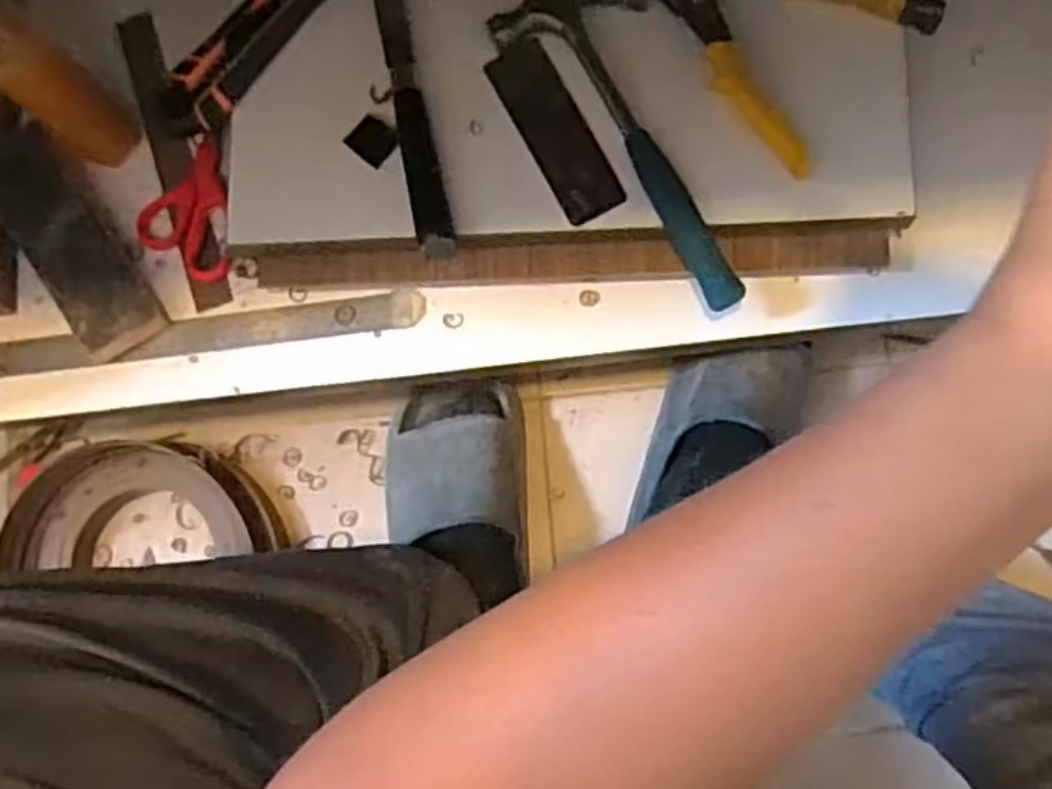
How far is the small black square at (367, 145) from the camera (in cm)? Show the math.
Endpoints: (355, 126), (391, 156)
True size ≈ 3.2 cm
Size in the image = √((391 - 355)² + (156 - 126)²) = 47 px
Focal length ≈ 850 px
Depth = focal length · true size / size in the image = 850 · 3.2 / 47 = 57.9 cm
